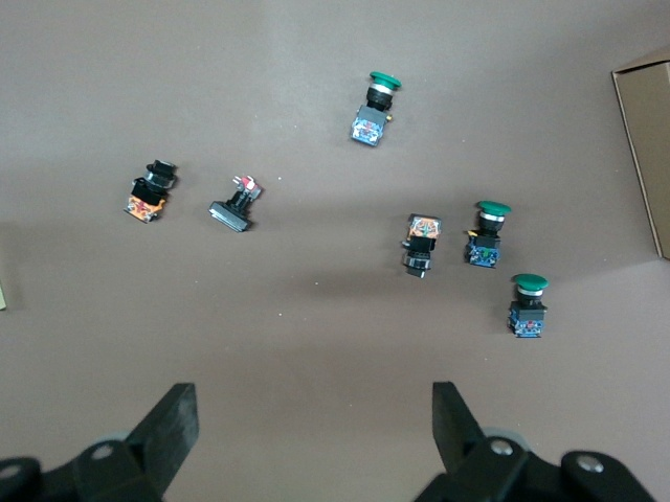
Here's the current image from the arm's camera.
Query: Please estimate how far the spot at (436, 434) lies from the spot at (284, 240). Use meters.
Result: 0.410
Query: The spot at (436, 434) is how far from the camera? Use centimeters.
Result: 14.4
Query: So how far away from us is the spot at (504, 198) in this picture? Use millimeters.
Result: 507
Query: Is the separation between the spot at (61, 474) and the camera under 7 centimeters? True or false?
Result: False.
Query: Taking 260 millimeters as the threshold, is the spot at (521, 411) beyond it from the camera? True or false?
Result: True.
